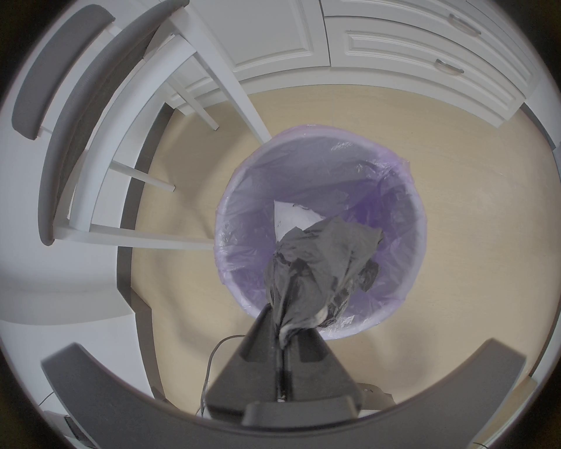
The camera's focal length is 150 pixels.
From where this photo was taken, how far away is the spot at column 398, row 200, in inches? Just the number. 5.2
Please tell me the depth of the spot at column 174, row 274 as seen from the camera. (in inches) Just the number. 20.4
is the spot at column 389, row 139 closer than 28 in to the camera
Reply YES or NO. YES.
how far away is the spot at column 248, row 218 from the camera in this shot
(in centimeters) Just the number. 19.7
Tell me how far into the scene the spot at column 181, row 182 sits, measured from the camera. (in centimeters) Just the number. 57.3
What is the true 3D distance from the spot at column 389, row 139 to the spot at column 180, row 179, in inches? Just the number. 31.3
